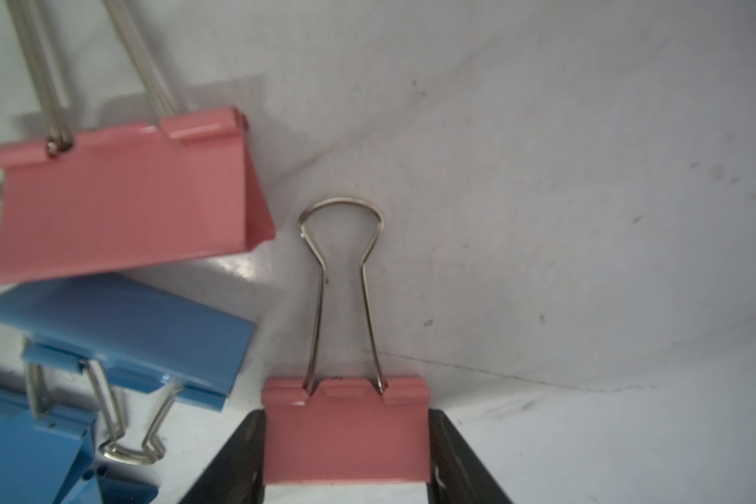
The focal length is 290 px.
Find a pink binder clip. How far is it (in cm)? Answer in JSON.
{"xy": [347, 430], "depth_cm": 8.5}
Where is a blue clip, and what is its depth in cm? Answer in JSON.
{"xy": [157, 338], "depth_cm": 6.6}
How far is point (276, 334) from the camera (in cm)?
8.3
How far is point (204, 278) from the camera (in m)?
0.07
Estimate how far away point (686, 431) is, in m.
0.10
